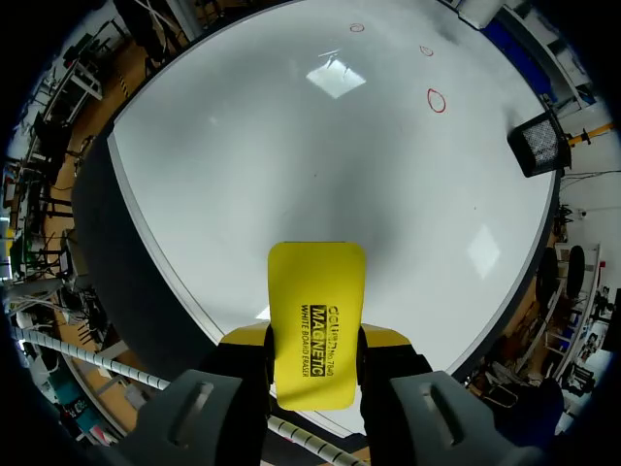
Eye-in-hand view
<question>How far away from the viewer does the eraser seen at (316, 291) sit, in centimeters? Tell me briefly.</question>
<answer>The eraser seen at (316, 291) sits about 9.8 cm away.</answer>
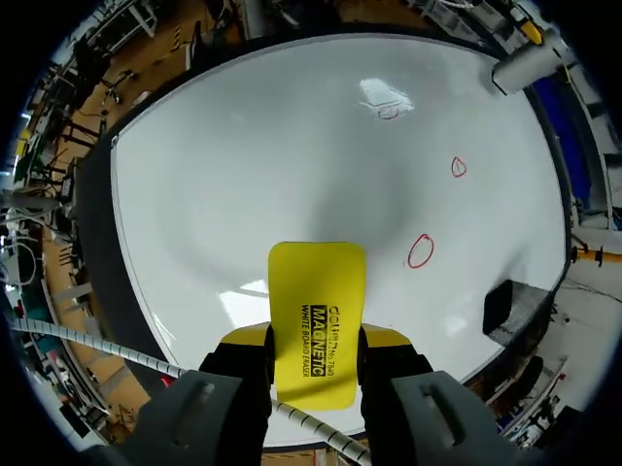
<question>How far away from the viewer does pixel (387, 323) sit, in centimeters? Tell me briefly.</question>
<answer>Pixel (387, 323) sits about 20.4 cm away.</answer>
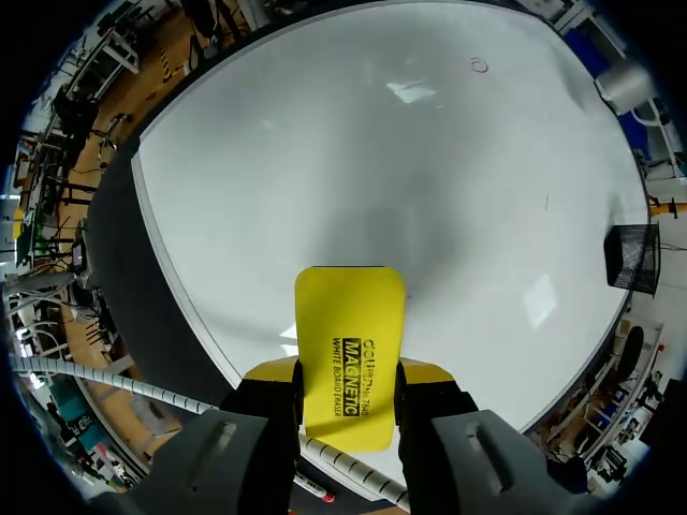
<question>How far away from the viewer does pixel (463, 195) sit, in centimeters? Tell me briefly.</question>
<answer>Pixel (463, 195) sits about 15.4 cm away.</answer>
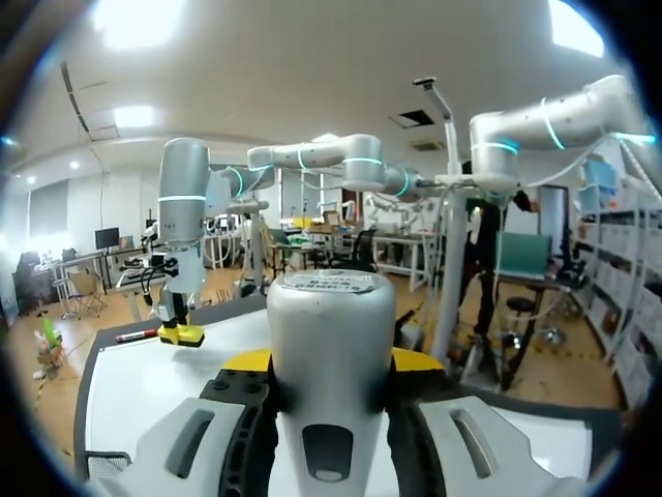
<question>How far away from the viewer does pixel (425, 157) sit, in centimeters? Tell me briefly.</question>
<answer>Pixel (425, 157) sits about 422.0 cm away.</answer>
